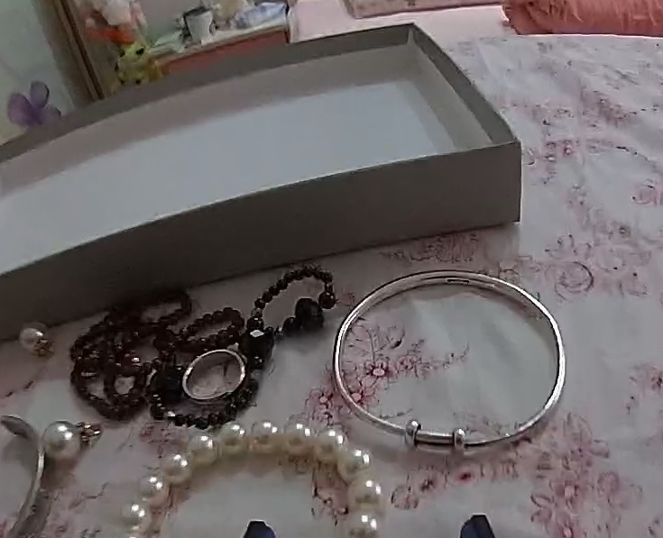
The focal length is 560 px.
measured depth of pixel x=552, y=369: 14.8 centimetres
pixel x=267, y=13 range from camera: 188.3 centimetres
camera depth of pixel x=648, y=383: 13.7 centimetres
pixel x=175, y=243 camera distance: 19.6 centimetres
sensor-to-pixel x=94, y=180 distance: 32.7 centimetres
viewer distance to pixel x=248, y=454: 14.7 centimetres
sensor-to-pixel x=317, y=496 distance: 13.2 centimetres
